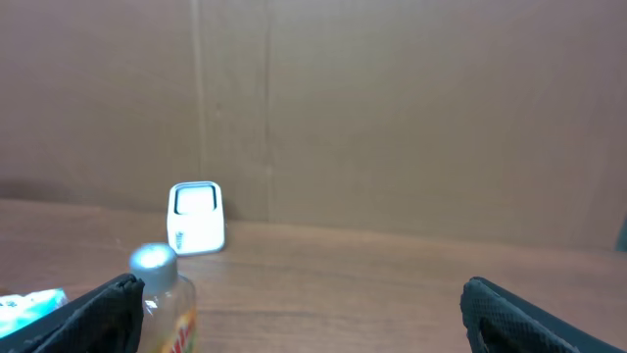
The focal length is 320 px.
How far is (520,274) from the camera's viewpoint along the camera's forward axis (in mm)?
508

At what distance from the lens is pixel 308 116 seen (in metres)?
0.597

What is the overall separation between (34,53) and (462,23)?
2.727 ft

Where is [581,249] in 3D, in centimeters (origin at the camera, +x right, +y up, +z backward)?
(50.6, -13.9, -58.8)

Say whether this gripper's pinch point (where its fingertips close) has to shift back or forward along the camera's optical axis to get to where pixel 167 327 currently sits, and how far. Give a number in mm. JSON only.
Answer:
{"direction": "forward", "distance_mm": 135}

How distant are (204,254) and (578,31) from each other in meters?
0.705

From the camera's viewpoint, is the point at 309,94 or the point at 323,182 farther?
the point at 323,182

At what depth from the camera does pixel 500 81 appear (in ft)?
1.747

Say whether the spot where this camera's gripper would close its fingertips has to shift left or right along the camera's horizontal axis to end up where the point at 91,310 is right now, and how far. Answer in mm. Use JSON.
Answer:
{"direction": "left", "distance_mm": 50}

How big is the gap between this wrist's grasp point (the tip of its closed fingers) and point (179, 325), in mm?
189

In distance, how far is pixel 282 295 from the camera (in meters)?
0.441

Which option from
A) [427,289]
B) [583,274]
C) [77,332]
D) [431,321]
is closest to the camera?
[77,332]

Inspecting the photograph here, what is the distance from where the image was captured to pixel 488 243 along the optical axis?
23.81 inches

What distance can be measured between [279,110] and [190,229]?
26.7cm

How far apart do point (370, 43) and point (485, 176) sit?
0.319m

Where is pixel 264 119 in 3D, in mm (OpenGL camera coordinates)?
(-90, 107, -611)

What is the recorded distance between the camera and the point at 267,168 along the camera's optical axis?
63.9 cm

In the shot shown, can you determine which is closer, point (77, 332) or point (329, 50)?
point (77, 332)

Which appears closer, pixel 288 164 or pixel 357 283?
pixel 357 283

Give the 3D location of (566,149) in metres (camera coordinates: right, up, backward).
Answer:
(0.447, 0.044, -0.548)

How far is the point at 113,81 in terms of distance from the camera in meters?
0.641

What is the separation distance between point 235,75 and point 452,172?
443 millimetres

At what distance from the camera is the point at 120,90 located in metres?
0.644

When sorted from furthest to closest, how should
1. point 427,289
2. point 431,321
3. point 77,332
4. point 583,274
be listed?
point 583,274 > point 427,289 > point 431,321 > point 77,332

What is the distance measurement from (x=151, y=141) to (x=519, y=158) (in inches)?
28.25

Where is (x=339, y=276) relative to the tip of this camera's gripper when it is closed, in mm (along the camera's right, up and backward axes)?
(45, -121, -396)

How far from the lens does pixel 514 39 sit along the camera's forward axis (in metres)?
0.512
